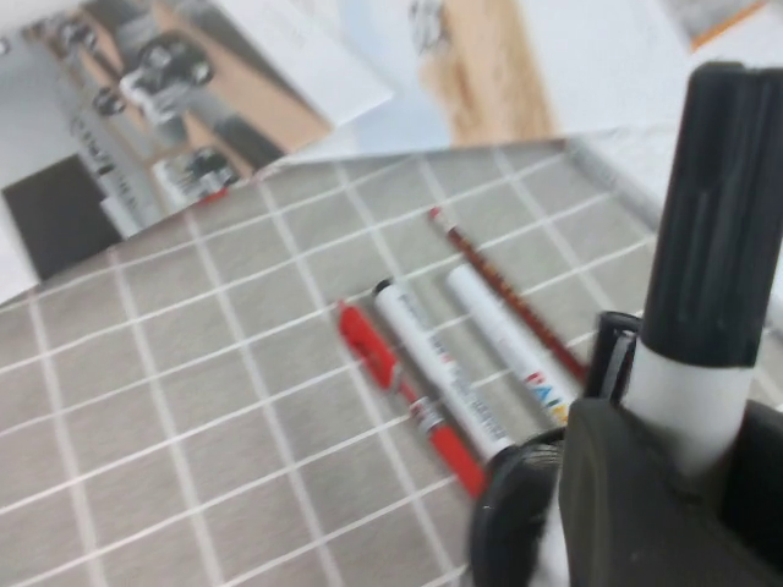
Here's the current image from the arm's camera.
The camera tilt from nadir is 34°.
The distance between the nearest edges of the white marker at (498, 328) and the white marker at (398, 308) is 2.6cm.
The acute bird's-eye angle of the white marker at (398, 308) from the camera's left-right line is 59°.
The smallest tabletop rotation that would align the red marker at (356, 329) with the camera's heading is 36°.
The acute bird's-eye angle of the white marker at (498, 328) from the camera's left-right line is 60°.
